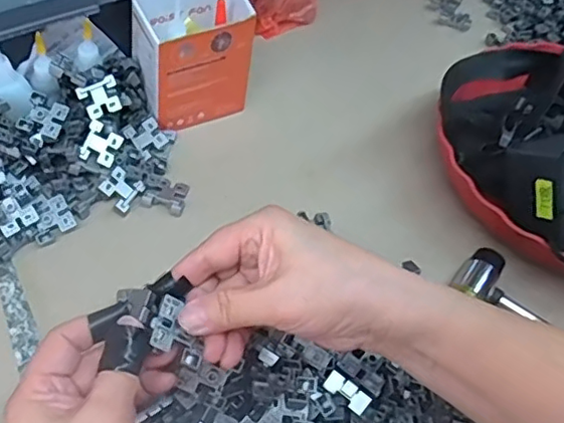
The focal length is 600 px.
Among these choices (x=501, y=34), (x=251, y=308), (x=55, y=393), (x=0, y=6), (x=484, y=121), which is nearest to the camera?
(x=55, y=393)

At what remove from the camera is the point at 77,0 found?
42.9 cm

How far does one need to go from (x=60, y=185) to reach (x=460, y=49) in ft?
1.440

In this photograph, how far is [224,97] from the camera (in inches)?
20.34

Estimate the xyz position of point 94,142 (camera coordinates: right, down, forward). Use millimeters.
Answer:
(-147, -54, 454)

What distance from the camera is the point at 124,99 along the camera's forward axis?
47.9cm

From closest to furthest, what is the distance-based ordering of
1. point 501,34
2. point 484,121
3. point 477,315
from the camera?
1. point 477,315
2. point 484,121
3. point 501,34

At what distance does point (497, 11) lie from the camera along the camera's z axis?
694mm

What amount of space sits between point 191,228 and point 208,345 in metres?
0.163

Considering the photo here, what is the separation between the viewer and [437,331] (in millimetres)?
307

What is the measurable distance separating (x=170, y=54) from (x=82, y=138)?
3.72 inches

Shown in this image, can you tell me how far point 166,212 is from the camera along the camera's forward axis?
0.462 meters

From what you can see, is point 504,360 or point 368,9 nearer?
point 504,360

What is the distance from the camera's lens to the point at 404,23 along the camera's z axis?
67.1 cm

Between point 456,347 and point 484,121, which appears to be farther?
point 484,121

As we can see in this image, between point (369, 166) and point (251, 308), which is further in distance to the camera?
point (369, 166)

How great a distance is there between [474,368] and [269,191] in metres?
0.232

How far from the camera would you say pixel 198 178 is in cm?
48.6

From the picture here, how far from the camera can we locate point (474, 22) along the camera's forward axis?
26.47 inches

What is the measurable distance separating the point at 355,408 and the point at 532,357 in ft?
0.331

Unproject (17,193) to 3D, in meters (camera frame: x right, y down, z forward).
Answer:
(-0.195, -0.014, 0.421)

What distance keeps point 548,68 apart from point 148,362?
0.401 m

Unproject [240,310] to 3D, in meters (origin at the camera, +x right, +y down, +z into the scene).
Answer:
(-0.021, 0.049, 0.292)
